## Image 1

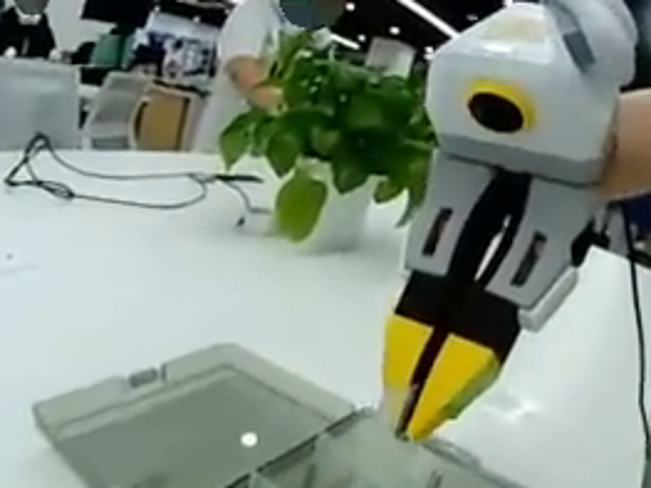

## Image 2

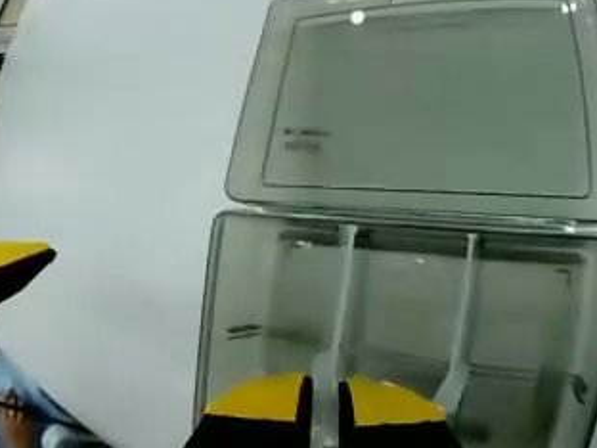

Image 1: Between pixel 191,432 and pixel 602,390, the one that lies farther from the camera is pixel 602,390.
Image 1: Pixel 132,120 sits 113.9 in from the camera.
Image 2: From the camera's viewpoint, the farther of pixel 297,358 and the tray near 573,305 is pixel 297,358.
